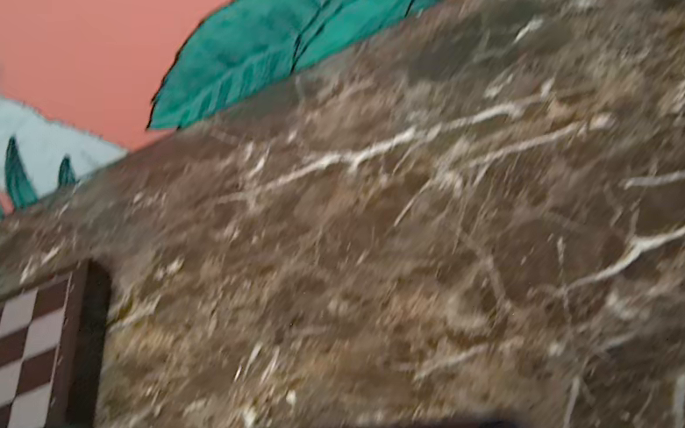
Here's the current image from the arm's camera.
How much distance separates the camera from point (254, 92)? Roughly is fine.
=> 607 millimetres
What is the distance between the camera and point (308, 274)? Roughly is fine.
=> 434 millimetres
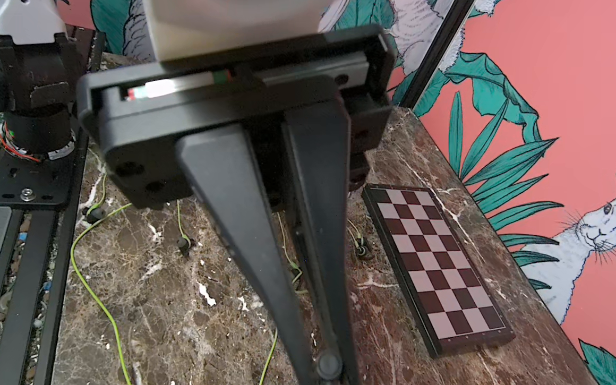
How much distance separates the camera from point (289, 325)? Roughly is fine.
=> 101 millimetres
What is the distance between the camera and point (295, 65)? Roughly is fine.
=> 123 millimetres
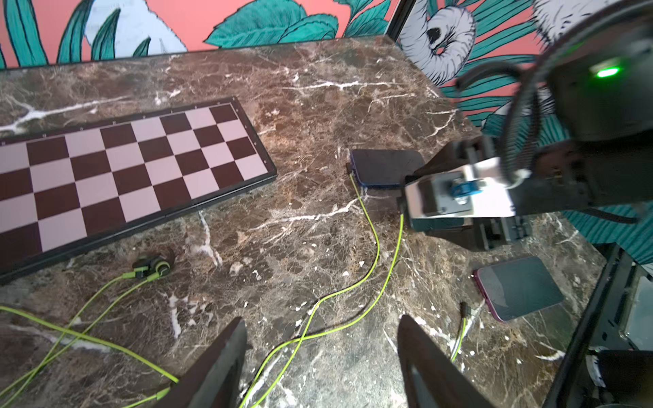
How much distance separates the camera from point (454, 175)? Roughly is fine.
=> 197 millimetres
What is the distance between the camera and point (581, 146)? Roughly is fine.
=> 178 millimetres
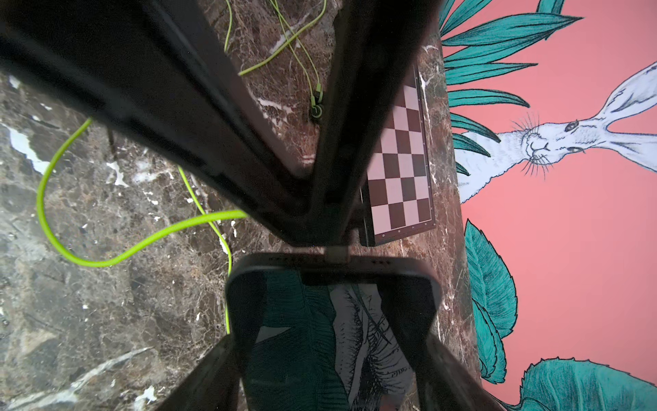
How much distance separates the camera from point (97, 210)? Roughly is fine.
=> 166 millimetres
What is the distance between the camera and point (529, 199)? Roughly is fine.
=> 421 millimetres
